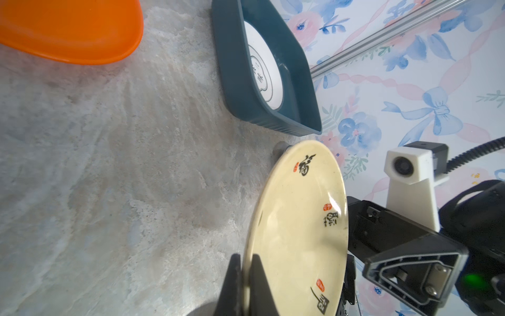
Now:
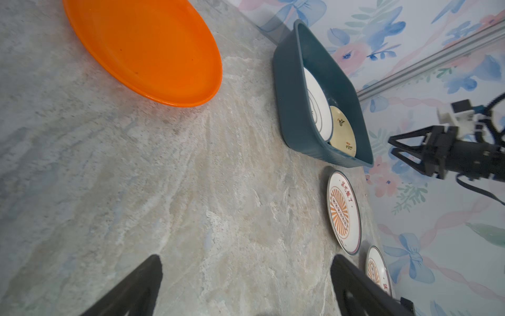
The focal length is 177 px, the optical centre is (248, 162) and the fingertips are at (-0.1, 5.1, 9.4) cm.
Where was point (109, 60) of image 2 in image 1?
out of view
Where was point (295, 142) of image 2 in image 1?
[240, 111]
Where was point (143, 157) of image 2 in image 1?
[12, 134]
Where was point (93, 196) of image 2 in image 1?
out of view
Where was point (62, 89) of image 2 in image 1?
out of view
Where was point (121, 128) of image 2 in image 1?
out of view
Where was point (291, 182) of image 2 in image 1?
[243, 160]
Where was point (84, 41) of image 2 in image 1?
out of view
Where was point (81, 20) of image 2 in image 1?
out of view
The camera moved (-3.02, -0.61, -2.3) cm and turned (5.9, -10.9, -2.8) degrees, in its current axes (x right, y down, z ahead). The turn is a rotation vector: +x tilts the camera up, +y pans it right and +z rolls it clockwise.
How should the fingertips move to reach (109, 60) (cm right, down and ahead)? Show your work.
Match in image 1: out of view, so can't triangulate
Depth by eye: about 15.5 cm
Right of the camera: about -12.2 cm
Down from the camera: about -8.4 cm
Offset = (right, down, depth) - fingertips = (-12.2, -8.4, 15.5) - (-0.1, 5.1, 9.4) = (-12.1, -13.5, 6.1) cm
Would closing now pinch that exact spot? no
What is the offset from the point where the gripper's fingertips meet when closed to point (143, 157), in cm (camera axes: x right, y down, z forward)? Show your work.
Match in image 1: (12, 134)
Lens distortion: small
Without the rotation = (12, 134) rotated by (-5.9, 10.9, 2.8) degrees = (90, 148)
Shift in x = 90 - 143 = -53 px
Pixels from centre = 90 - 248 = -158 px
Depth = (focal length * move right - pixels from centre * move ahead) / shift = (177 * (-3.02) - (-158) * (-2.3)) / (-53) = (-534.54 - 363.4) / (-53) = -897.94 / (-53) = 16.9 cm
Right of the camera = (x - centre x) * depth / focal length = (143 - 248) * 16.9 / 177 = -10.0 cm
Down from the camera = (y - centre y) * depth / focal length = (157 - 162) * 16.9 / 177 = -0.5 cm
Offset = (right, down, depth) - fingertips = (-10.0, -0.5, 16.9) - (-0.1, 5.1, 9.4) = (-9.9, -5.6, 7.5) cm
Would closing now pinch that exact spot? no
